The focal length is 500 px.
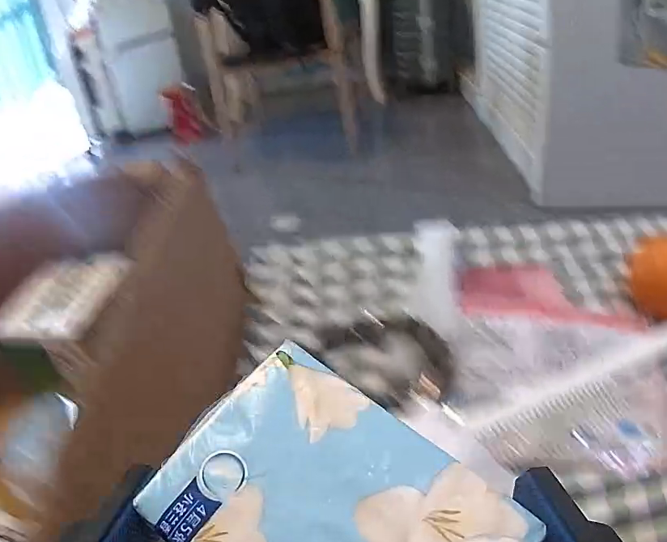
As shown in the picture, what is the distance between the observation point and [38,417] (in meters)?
0.215

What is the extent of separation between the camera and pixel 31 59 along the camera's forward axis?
2.528 metres

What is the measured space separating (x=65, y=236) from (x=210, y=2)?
1.301 meters

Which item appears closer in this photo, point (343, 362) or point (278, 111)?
point (343, 362)

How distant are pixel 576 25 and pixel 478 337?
1.110m

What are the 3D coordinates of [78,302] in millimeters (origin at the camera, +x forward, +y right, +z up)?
(262, -148, -15)

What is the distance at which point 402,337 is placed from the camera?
10.26 inches

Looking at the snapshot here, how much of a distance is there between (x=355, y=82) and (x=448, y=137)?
0.687m

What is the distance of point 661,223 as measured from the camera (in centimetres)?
32.5

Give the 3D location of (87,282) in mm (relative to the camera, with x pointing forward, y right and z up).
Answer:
(278, -149, -4)

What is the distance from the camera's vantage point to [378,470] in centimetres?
8.9

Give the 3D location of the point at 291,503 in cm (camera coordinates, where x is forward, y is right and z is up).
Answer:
(8.5, -0.8, -4.2)

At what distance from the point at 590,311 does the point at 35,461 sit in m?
0.310

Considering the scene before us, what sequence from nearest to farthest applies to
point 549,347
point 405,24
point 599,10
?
point 549,347
point 599,10
point 405,24

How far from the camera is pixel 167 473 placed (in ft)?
0.290

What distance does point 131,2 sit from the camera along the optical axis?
200.0 centimetres

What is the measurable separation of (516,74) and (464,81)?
821 mm

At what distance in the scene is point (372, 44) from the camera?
2.098 metres

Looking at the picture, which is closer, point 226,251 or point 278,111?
point 226,251

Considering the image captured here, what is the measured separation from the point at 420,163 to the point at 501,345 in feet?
4.783

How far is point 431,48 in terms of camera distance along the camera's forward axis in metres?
2.101

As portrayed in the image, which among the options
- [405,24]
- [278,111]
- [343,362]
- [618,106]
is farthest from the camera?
[278,111]

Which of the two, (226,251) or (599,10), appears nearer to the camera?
(226,251)
